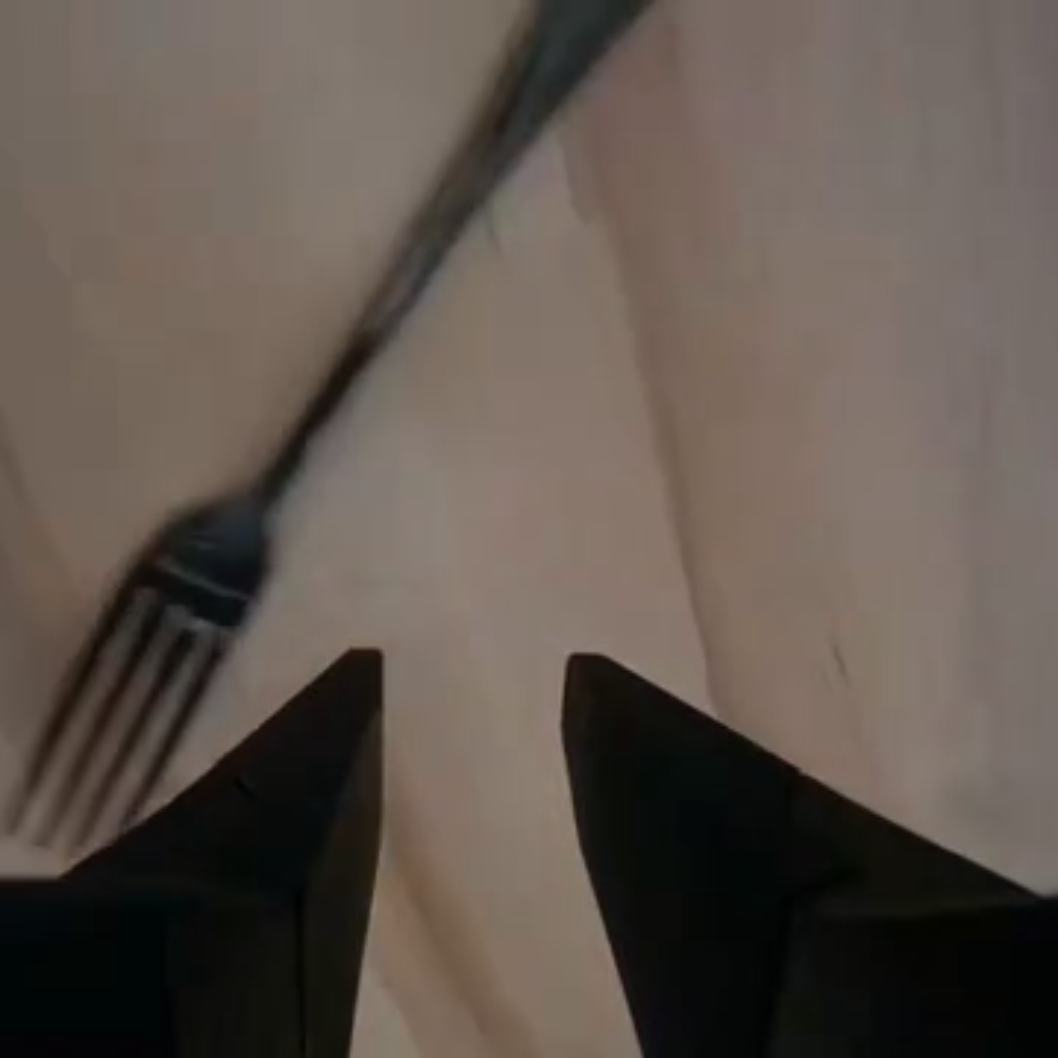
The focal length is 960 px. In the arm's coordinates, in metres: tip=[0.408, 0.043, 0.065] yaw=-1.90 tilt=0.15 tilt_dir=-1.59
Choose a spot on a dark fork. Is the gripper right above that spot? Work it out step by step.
Dark fork: pixel (174, 615)
Spot straight below the gripper: (403, 521)
Gap right in the picture ≈ -0.043 m
Gap up in the picture ≈ -0.016 m
Picture right, in the arm's axes = (cos(yaw), sin(yaw)) = (cos(-1.90), sin(-1.90)) = (-0.323, -0.946)
Picture up, in the arm's axes = (-sin(yaw), cos(yaw)) = (0.946, -0.323)
Move = gap right · picture right + gap up · picture up = -0.043 · (-0.323, -0.946) + (-0.016) · (0.946, -0.323) = (-0.001, 0.046) m
Target = tip + move = (0.408, 0.043) + (-0.001, 0.046) = (0.407, 0.089) m
Distance to move = √((-0.001)² + 0.046²) = 0.046 m
Lined up (within 0.02 m)? 0.046 ≥ 0.02, so no
